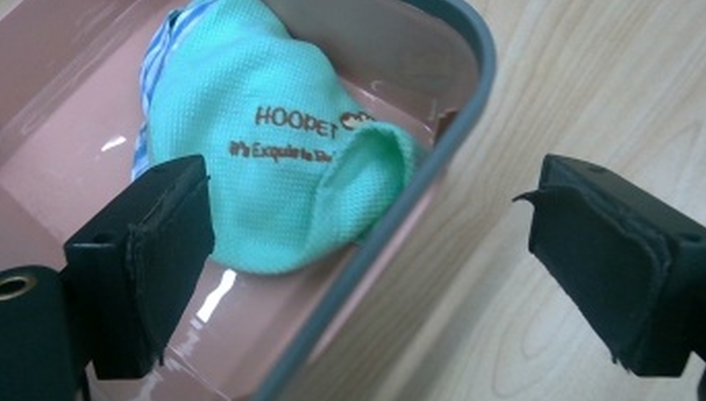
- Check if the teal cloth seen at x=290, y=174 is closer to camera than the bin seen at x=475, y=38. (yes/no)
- No
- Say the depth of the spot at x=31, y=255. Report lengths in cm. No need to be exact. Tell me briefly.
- Looking through the camera, the spot at x=31, y=255 is about 23 centimeters away.
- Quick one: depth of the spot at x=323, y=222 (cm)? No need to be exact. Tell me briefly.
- The spot at x=323, y=222 sits 21 centimeters from the camera.
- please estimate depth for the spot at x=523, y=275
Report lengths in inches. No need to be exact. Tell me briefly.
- The distance from the camera to the spot at x=523, y=275 is 9 inches.
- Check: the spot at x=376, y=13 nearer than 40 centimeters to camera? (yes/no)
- Yes
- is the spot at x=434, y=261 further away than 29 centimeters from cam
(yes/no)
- No
